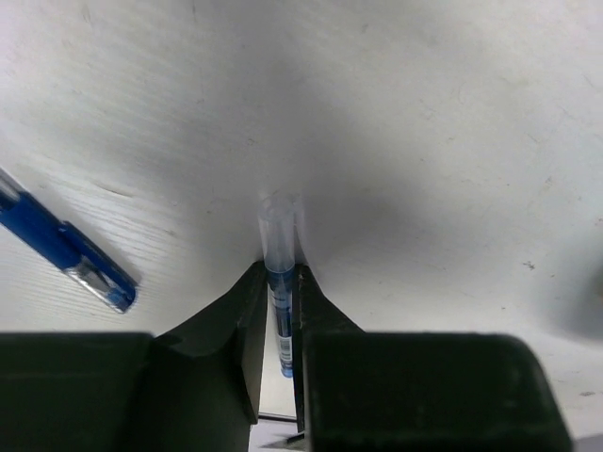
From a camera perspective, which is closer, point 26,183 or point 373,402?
point 373,402

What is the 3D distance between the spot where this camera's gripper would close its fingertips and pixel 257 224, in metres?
0.03

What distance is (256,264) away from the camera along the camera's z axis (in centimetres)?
14.1

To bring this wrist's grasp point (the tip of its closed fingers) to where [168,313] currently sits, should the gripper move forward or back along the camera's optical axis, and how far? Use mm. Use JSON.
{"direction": "forward", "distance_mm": 28}

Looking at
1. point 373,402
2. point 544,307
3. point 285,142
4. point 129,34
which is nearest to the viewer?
point 373,402

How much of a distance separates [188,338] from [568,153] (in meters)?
0.12

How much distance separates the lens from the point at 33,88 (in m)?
0.09

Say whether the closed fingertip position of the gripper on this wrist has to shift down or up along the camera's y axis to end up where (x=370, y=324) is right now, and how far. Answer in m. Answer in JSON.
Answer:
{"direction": "down", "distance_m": 0.032}

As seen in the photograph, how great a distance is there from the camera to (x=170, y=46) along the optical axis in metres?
0.08

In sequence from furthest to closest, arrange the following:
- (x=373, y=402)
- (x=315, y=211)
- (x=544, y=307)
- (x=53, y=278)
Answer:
(x=544, y=307) → (x=53, y=278) → (x=315, y=211) → (x=373, y=402)

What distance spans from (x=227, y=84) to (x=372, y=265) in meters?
0.09

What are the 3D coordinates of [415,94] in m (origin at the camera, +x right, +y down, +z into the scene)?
(0.031, -0.035, 0.095)

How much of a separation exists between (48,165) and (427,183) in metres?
0.12

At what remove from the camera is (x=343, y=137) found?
0.10 meters

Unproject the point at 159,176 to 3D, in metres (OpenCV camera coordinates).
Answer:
(-0.041, -0.016, 0.113)

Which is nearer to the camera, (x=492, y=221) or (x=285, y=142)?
(x=285, y=142)

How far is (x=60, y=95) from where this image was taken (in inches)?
3.64

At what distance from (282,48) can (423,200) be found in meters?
0.07

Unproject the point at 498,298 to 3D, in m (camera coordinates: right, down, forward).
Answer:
(0.097, 0.033, 0.175)

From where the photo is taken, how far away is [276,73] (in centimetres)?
9.0

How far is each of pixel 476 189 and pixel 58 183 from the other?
133mm

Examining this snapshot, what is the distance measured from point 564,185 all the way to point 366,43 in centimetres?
8.6

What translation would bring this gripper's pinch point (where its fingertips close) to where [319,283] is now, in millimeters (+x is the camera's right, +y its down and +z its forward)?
(16, 7, 11)

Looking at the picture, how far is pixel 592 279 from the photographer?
16.4 centimetres

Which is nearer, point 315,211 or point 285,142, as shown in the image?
point 285,142

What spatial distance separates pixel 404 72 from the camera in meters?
0.09

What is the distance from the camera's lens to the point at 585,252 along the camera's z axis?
5.84 inches
